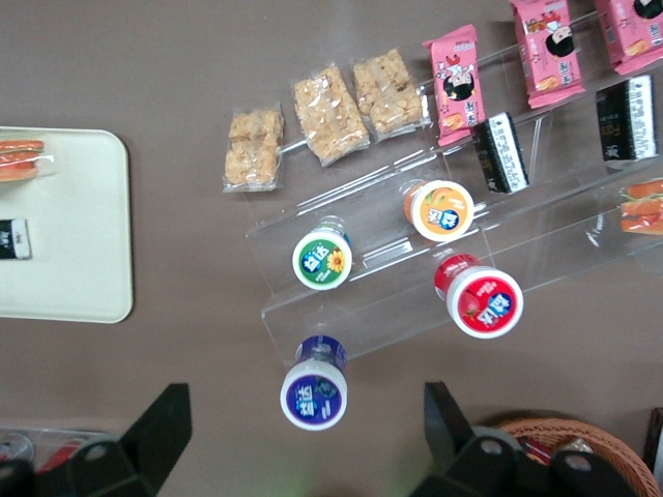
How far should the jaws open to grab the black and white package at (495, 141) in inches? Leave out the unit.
1.5
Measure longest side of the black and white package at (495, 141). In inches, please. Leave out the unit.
2.8
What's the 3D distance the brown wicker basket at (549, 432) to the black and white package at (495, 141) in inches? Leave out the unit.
15.6
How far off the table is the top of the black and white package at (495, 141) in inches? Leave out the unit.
5.6
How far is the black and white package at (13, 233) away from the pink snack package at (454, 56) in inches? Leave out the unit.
23.7
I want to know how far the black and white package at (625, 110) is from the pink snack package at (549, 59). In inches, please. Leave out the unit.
4.2
